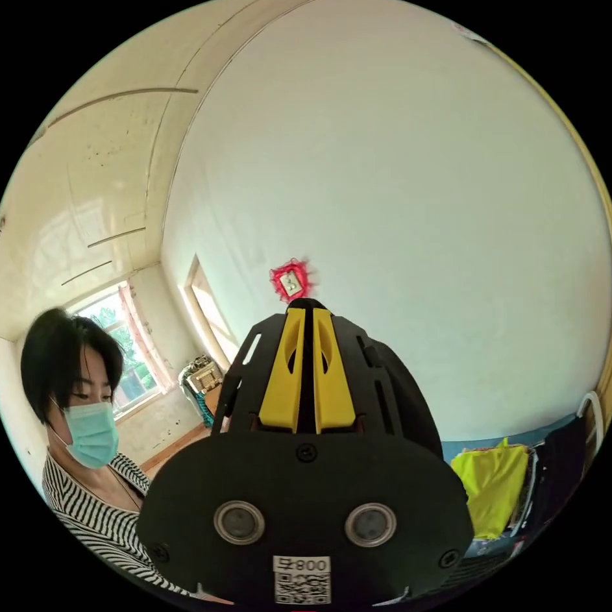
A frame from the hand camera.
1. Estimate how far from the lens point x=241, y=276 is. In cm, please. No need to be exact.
136 cm
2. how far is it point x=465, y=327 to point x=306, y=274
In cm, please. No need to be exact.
72 cm
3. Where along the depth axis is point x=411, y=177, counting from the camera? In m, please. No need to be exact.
0.42 m
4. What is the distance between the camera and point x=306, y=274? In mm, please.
889 mm
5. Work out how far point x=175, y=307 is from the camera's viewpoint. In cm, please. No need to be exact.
374 cm
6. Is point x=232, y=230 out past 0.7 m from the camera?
Yes
